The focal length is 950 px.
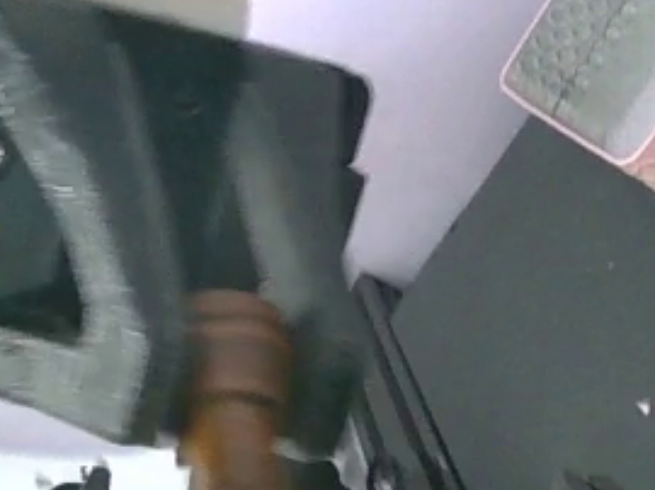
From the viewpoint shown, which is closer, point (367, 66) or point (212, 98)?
point (212, 98)

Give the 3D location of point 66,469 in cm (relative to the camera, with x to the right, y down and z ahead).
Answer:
(-11.9, 10.2, 43.7)

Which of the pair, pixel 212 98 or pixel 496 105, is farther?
pixel 496 105

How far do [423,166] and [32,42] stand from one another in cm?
60.6

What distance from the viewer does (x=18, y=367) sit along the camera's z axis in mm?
131

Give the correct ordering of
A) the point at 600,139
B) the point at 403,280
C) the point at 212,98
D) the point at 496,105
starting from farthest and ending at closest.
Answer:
the point at 403,280, the point at 496,105, the point at 600,139, the point at 212,98

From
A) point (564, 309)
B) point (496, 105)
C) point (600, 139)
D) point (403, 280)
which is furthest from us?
point (403, 280)

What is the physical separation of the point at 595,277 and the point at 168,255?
1.415 ft

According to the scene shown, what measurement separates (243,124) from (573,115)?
1.545 feet

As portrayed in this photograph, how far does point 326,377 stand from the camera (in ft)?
0.376

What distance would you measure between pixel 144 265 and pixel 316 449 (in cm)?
3.1

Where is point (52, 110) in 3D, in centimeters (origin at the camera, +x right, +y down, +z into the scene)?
(-3.7, -1.8, 12.7)

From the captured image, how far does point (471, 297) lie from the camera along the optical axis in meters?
0.612

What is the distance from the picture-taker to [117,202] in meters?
0.116

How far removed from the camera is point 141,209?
11.6 centimetres

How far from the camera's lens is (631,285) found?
19.03 inches

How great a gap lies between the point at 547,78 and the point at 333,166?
0.483 m

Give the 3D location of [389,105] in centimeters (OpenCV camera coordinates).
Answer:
(4.6, -10.4, 70.4)

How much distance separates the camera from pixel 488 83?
0.709 m

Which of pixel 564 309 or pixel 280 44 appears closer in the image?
pixel 564 309

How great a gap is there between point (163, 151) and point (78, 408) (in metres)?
0.065

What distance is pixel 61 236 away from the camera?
15.3 cm

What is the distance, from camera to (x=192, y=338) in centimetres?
11.0
